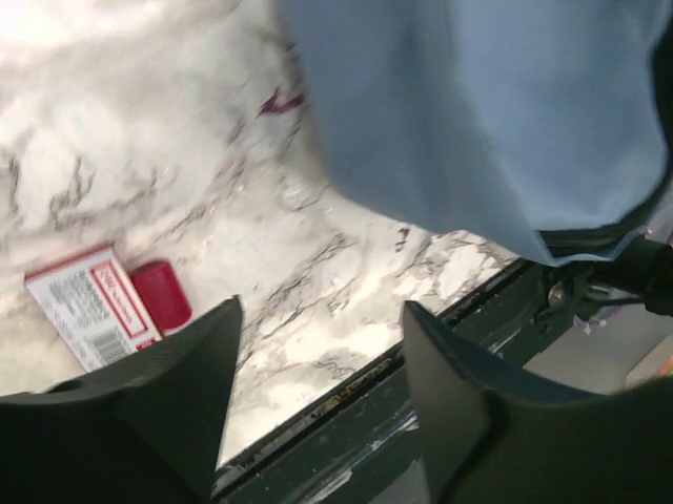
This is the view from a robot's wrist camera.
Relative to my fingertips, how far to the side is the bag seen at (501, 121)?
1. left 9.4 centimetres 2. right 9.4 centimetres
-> 2. right 9.4 centimetres
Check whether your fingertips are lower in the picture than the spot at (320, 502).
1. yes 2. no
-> 2. no
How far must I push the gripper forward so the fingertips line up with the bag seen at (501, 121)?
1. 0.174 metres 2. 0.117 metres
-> 2. 0.117 metres
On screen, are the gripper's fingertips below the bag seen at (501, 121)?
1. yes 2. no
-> 1. yes
